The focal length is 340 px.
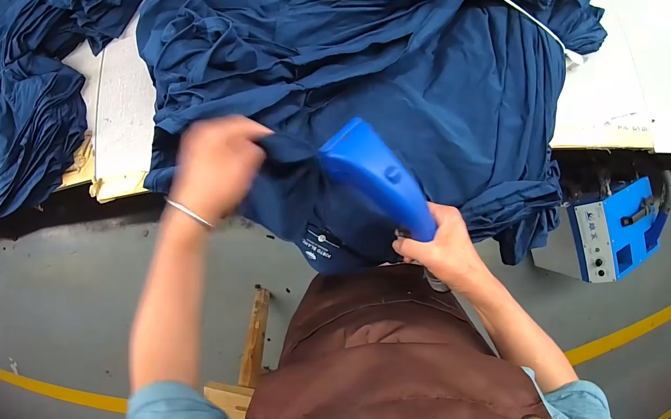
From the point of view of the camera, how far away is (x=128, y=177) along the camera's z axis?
1.780ft

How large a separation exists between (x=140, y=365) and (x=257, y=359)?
0.66 metres

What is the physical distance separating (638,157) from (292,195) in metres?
1.12

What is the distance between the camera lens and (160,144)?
35.7 cm

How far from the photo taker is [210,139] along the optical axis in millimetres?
303

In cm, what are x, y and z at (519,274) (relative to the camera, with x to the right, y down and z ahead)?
(81.3, 28.5, 131.9)

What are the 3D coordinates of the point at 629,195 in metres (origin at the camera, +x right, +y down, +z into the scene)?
(0.919, -0.056, 0.764)

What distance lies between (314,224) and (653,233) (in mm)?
1140

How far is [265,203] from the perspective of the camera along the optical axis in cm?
38.5

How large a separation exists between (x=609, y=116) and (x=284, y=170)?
0.66 metres

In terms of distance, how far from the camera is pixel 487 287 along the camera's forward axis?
33.6 cm

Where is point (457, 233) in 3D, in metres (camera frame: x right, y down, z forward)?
(0.129, 0.025, 0.343)

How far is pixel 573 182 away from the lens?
3.195 feet

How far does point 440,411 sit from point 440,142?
0.35 m

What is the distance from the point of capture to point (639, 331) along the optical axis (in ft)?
4.14

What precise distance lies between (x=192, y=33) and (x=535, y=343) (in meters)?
0.54

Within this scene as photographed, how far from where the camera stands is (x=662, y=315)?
4.461ft

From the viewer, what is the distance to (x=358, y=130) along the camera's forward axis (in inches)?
12.95
